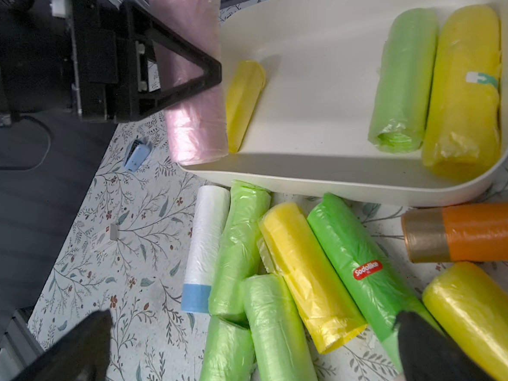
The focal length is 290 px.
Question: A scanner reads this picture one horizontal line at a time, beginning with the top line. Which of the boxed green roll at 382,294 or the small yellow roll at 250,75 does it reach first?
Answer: the small yellow roll

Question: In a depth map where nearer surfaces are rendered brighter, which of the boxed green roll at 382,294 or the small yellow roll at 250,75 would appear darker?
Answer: the small yellow roll

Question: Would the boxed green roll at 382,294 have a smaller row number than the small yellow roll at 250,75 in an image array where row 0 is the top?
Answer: no

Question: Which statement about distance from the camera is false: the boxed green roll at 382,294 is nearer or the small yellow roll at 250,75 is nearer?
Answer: the small yellow roll is nearer

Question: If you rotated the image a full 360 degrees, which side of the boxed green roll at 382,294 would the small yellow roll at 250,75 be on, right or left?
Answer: left

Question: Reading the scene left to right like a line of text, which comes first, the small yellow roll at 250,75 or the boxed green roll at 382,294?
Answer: the small yellow roll

